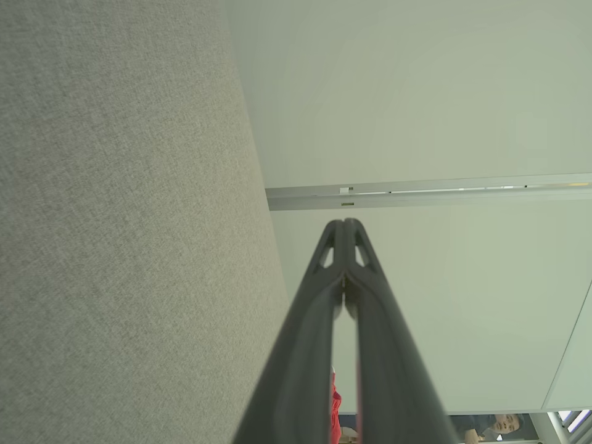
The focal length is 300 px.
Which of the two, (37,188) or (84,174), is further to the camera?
(84,174)

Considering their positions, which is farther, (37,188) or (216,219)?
(216,219)

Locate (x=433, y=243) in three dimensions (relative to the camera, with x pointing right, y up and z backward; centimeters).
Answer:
(36.9, -5.9, -76.9)

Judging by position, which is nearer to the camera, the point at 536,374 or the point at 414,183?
the point at 414,183

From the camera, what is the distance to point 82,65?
165 mm

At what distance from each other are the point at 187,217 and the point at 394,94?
22.08 inches

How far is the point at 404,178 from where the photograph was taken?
0.715m

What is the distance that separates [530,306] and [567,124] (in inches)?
20.37

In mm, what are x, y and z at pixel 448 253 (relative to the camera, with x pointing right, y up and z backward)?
(412, -85, -772)

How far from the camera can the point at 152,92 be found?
214 mm

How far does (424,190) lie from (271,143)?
1.304 feet

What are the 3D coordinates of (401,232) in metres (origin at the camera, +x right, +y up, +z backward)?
(0.280, -0.027, -0.770)

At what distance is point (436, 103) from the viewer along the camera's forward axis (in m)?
0.620

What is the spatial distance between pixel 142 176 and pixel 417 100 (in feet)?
1.996

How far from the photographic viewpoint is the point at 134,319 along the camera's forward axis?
201 millimetres

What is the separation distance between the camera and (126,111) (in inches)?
7.60

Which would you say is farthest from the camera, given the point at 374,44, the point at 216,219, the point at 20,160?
the point at 374,44

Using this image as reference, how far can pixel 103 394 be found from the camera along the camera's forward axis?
0.597 ft

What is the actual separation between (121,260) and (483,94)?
70.3 centimetres

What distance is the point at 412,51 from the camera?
58.8 cm

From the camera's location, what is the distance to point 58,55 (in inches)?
6.01

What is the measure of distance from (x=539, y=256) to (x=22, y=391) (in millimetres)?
945

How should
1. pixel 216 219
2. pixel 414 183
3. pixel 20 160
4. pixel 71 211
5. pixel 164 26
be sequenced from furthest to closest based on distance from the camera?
1. pixel 414 183
2. pixel 216 219
3. pixel 164 26
4. pixel 71 211
5. pixel 20 160
